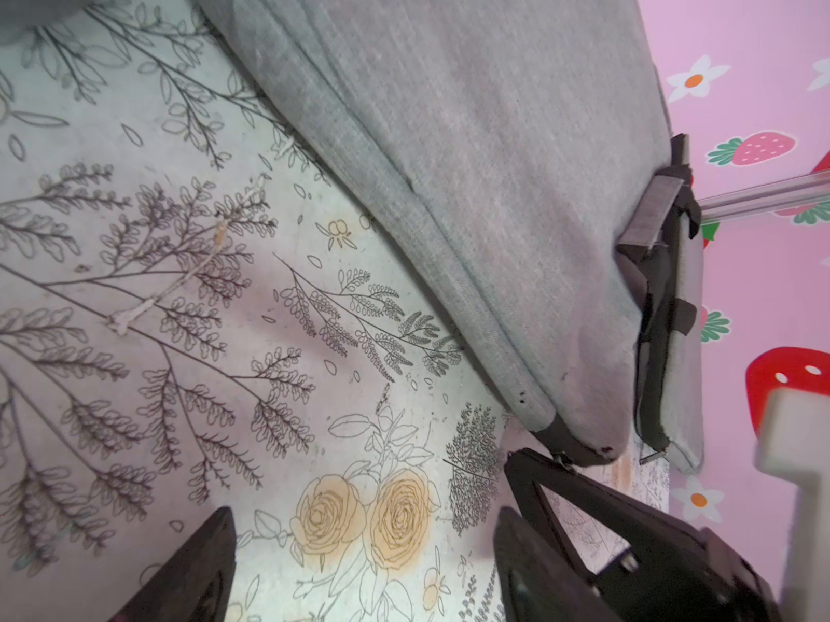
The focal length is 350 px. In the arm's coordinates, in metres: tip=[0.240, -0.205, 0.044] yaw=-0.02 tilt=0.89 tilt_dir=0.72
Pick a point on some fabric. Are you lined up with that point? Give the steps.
Fabric: pixel (482, 117)
Spot straight below the gripper: (303, 485)
Offset right in the picture ≈ 0.060 m
Offset up in the picture ≈ 0.133 m
Picture right, in the arm's axes = (cos(yaw), sin(yaw)) = (cos(-0.02), sin(-0.02)) = (1.000, -0.020)
Picture up, in the arm's axes = (-sin(yaw), cos(yaw)) = (0.020, 1.000)
Move = offset right × picture right + offset up × picture up = 0.060 × (1.000, -0.020) + 0.133 × (0.020, 1.000) = (0.063, 0.132) m
New position = tip + move = (0.240, -0.205) + (0.063, 0.132) = (0.303, -0.073) m
Length of the move = √(0.063² + 0.132²) = 0.146 m
Lined up (within 0.02 m)? 0.146 ≥ 0.02, so no
